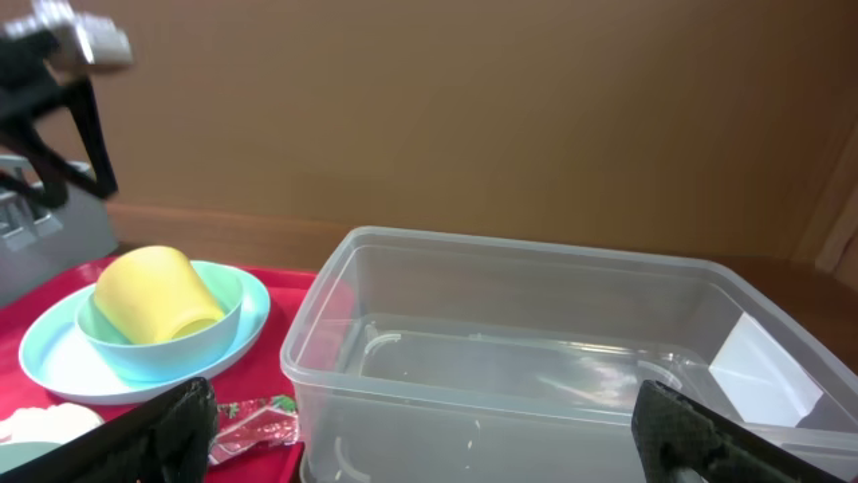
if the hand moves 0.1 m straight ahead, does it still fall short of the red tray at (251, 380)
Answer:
Yes
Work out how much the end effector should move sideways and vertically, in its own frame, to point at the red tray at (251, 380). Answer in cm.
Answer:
Left by 13.6 cm, down by 16.7 cm
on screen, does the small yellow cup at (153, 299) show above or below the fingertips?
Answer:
Above
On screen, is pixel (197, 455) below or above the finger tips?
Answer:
Below
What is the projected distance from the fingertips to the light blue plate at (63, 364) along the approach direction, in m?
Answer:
Approximately 0.187 m
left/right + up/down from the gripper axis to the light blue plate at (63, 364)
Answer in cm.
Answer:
Left by 27.8 cm, down by 15.3 cm
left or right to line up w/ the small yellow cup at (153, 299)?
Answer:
Left
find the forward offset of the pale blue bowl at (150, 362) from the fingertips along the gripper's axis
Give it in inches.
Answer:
Approximately 6.9 in
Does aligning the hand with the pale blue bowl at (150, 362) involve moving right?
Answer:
No
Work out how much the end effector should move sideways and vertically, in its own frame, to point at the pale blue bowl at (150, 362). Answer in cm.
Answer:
Left by 20.1 cm, down by 14.1 cm
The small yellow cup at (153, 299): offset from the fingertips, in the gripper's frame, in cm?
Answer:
Left by 20.7 cm, down by 10.6 cm, forward by 20.6 cm
